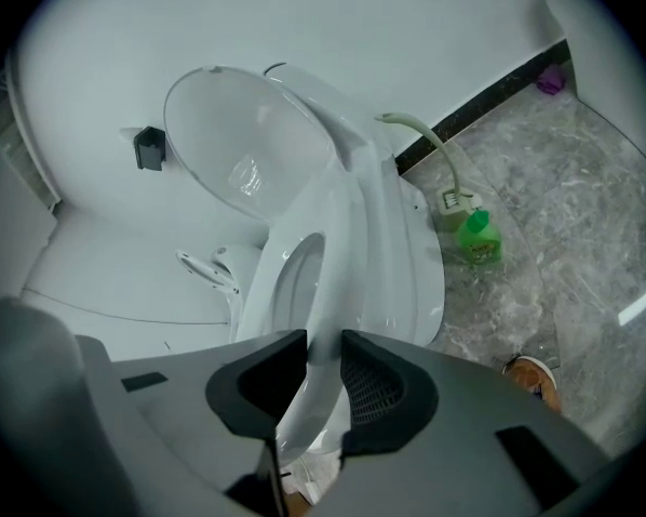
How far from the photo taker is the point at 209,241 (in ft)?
3.818

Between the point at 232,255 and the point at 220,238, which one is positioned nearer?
the point at 232,255

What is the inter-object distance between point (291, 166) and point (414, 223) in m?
0.410

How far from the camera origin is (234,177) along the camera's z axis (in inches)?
14.22

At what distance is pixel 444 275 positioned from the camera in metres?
0.428

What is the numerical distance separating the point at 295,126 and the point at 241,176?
0.651 ft

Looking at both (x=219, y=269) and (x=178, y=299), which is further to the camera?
(x=178, y=299)

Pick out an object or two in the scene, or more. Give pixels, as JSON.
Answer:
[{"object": "green bottle", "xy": [478, 237]}]

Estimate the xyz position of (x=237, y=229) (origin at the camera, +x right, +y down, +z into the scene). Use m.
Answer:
(-0.588, -0.192, 1.035)

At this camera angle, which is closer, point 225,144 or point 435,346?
point 225,144

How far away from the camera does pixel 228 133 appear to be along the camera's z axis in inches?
10.46

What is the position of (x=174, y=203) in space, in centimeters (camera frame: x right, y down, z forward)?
(-94.1, -33.5, 79.2)

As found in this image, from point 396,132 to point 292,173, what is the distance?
1.560 ft

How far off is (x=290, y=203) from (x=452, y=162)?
1.262 feet

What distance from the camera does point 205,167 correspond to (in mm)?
340

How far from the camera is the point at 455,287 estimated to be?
395mm

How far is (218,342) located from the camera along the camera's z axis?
1.231 m

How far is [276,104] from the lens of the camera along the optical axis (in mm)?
208
